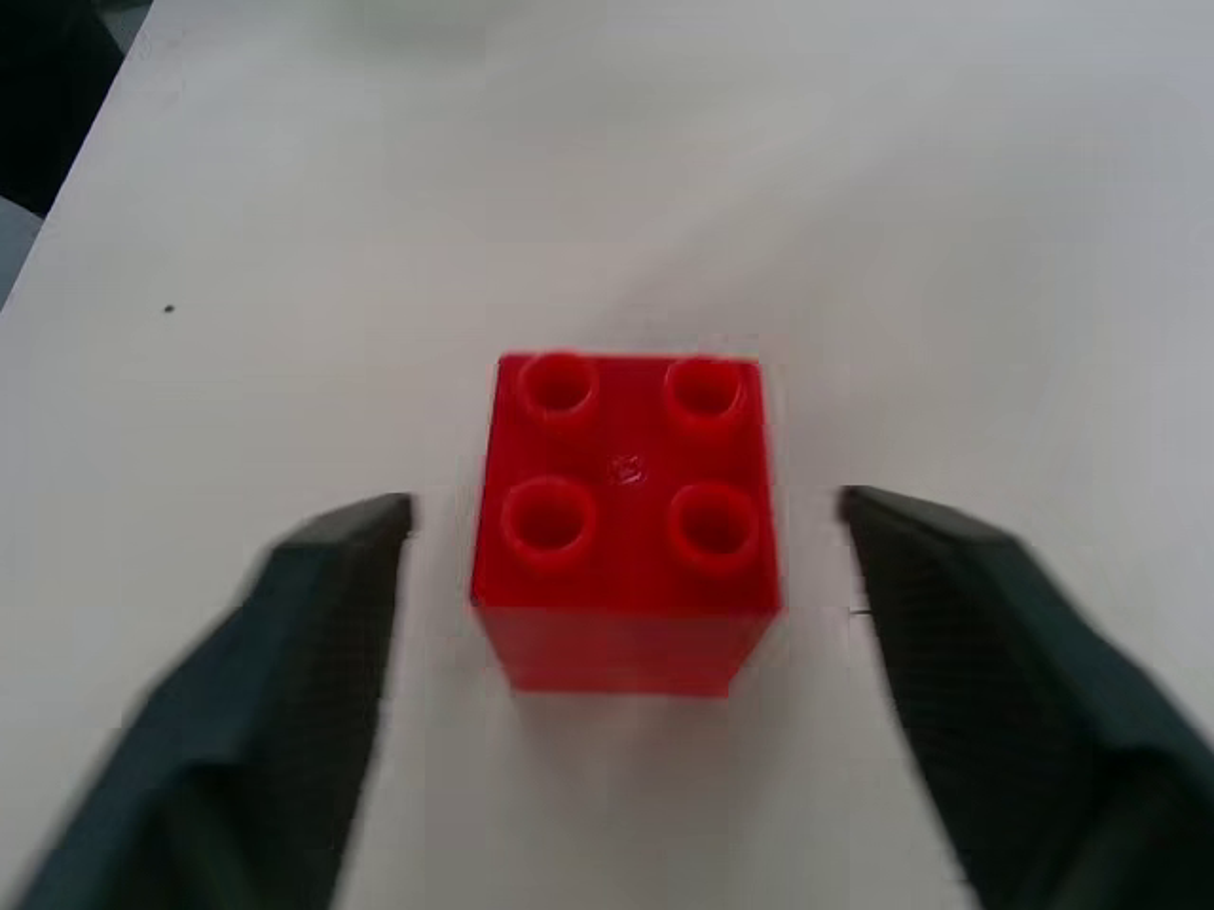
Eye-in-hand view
The red cube at (x=626, y=518) — how wide is it in reality? Roughly is fine.
Around 36mm across.

Please tell me the depth of the red cube at (x=626, y=518) as seen from the camera. Roughly is fine.
About 93mm from the camera.

